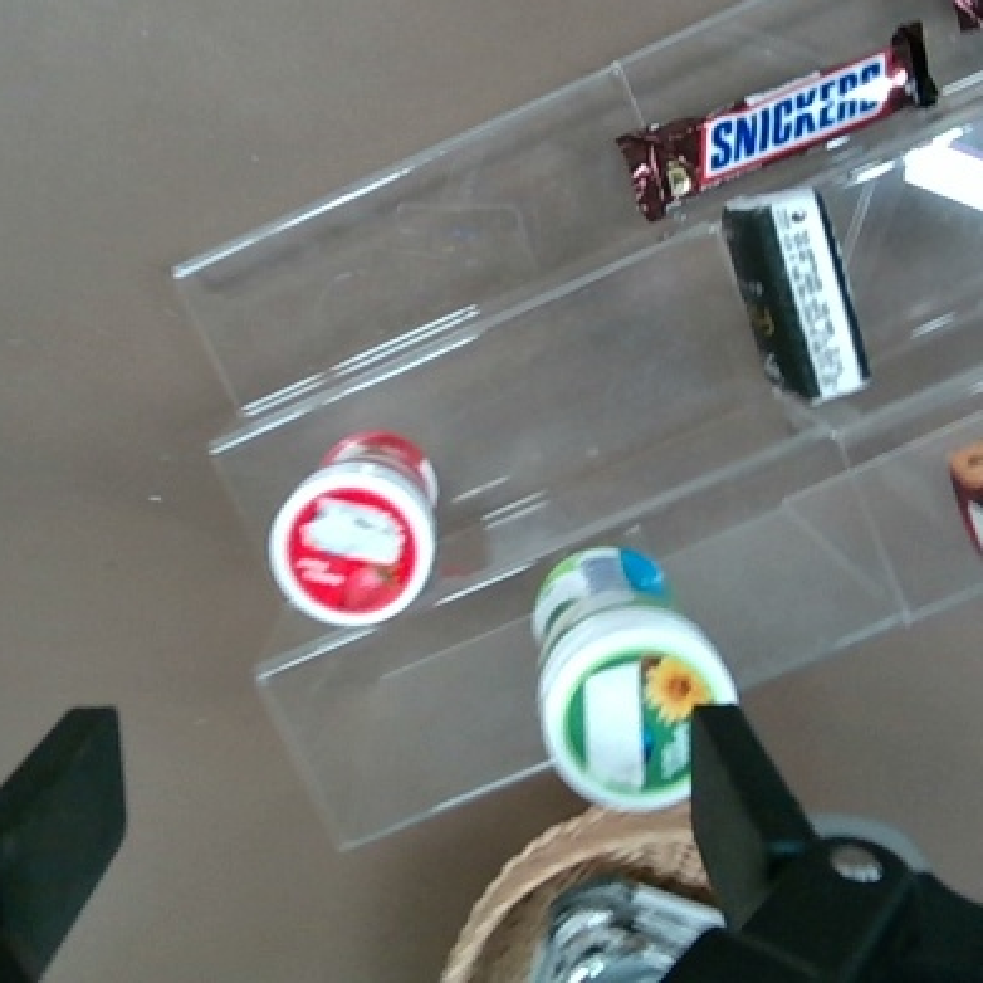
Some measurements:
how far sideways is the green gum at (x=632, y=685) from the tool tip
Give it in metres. right 0.05 metres
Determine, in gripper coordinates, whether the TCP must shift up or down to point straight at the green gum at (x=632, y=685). down
